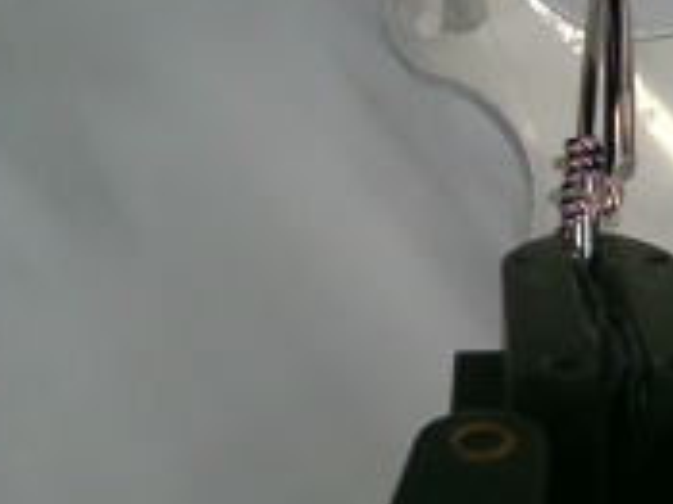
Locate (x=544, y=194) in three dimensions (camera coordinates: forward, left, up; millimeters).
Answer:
(309, -79, 22)

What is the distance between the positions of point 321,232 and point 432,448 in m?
0.275

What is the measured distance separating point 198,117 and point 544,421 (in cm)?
30.8

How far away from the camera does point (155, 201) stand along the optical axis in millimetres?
369

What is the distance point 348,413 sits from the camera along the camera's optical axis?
0.332 meters

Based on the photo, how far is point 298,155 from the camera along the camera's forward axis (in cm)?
35.1

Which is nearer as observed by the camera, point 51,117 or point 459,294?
point 459,294

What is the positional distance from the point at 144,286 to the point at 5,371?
0.069m

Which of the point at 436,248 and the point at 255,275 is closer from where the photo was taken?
the point at 436,248

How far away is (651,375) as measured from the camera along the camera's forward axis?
0.075m

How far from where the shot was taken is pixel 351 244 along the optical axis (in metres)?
0.340

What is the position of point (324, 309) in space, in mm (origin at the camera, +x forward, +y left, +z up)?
(340, 3, -23)

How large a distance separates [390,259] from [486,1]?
10.9 centimetres

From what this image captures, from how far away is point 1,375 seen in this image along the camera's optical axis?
382 millimetres

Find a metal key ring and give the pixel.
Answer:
(609, 86)

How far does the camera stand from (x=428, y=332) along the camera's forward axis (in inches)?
12.81

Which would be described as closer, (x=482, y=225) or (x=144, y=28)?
(x=482, y=225)

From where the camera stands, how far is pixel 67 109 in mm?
387
